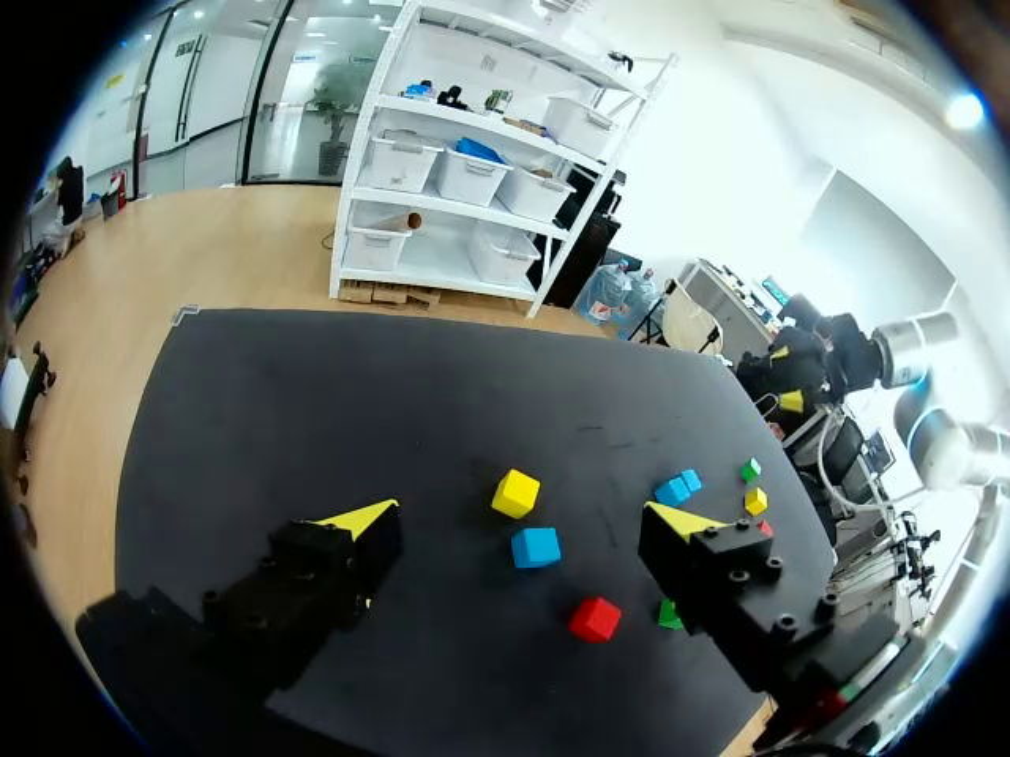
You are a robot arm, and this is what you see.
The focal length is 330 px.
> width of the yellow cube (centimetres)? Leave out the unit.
3.6
